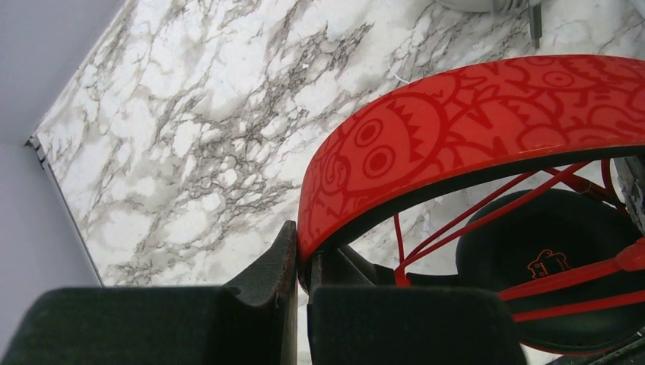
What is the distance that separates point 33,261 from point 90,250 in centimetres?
8.1

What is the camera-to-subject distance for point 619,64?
0.262 ft

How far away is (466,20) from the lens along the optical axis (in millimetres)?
338

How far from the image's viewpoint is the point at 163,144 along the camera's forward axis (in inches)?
19.08

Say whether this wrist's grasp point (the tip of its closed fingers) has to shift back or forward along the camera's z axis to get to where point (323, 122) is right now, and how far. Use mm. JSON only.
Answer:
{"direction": "forward", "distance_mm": 242}

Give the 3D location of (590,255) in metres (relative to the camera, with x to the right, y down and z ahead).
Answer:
(0.130, 0.034, 0.159)

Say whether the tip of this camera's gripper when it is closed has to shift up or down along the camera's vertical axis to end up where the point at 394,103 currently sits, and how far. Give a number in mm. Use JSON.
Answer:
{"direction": "up", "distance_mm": 43}

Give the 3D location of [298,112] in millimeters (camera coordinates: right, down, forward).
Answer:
(-33, -90, 404)

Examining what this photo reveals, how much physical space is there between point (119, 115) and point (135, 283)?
26.5 centimetres

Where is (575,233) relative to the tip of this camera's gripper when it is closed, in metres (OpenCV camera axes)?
(0.133, 0.005, 0.015)

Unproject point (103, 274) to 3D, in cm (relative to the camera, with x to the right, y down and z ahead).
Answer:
(-35.4, 14.1, 51.9)

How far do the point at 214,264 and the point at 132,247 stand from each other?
0.156 meters

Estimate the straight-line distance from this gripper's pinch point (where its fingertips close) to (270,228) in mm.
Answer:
272

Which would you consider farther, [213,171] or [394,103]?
[213,171]

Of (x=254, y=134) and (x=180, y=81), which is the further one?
(x=180, y=81)

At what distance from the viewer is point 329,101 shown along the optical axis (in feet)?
1.278

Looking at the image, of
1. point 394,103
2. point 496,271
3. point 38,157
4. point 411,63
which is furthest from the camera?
point 38,157

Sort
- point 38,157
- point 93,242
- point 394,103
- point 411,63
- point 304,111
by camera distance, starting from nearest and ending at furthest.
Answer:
point 394,103 → point 411,63 → point 304,111 → point 93,242 → point 38,157

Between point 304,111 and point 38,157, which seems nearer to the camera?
point 304,111

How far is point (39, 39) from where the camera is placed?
1.675 ft

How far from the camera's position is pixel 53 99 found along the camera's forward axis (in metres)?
0.590

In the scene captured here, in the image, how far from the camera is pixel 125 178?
510 mm

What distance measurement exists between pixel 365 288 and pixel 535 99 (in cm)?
6.7

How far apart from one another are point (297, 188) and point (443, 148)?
0.329 m

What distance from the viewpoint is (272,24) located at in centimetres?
42.3

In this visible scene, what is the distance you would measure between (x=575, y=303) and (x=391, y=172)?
13.0 centimetres

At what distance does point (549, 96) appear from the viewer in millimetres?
75
